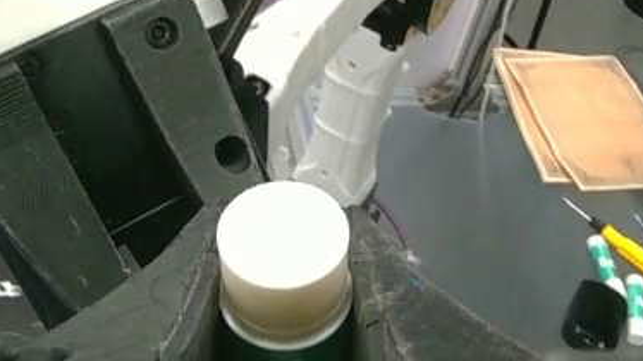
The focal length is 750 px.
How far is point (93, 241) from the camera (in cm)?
16.5
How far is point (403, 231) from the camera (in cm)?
84.7
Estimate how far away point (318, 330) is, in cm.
9.7
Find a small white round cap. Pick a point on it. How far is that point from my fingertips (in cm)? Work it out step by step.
Where the fingertips would meet: at (286, 209), depth ~ 14.9 cm
Small white round cap: at (282, 232), depth ~ 9.7 cm
Ahead = object depth - fingertip depth = 9.7 - 14.9 = -5.2 cm
Right of the fingertips ~ 0.0 cm
Down from the fingertips ~ -0.3 cm
Total distance = sqrt(ahead**2 + right**2 + down**2) = sqrt((-5.2)**2 + 0.0**2 + (-0.3)**2) = 5.2 cm
